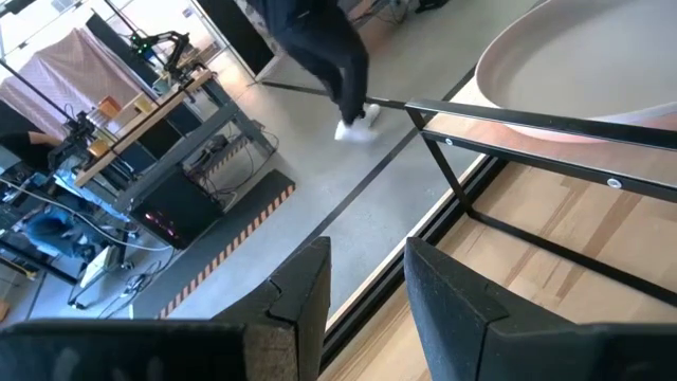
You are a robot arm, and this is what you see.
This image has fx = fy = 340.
1. Distance of point (382, 110) from the lens?
about 2.59 m
2. How far does the camera sit from point (91, 311)?
about 2.87 m
3. Please verify whether the lens is less than 3 m from point (365, 264). Yes or no?
yes
4. Give me the range from the camera to point (478, 24).
about 2.68 m
